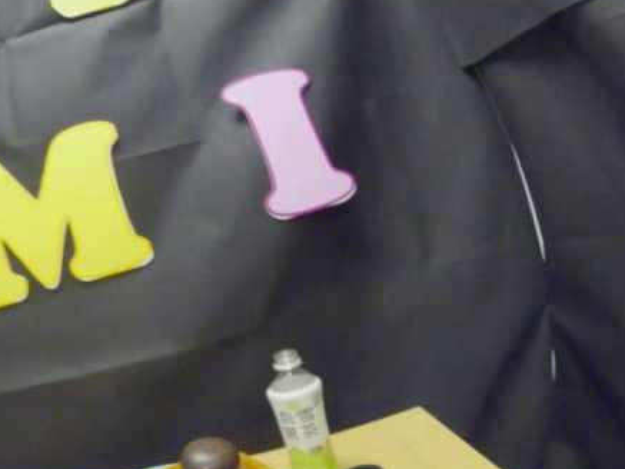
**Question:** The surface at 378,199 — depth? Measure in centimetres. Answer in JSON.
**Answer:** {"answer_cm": 83.2}

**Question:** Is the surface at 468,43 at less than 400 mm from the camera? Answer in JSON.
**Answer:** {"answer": false}

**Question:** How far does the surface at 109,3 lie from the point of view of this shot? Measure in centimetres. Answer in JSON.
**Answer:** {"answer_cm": 76.4}

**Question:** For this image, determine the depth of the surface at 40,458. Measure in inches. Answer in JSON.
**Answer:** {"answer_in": 25.0}

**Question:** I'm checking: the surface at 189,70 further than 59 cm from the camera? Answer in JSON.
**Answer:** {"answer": true}

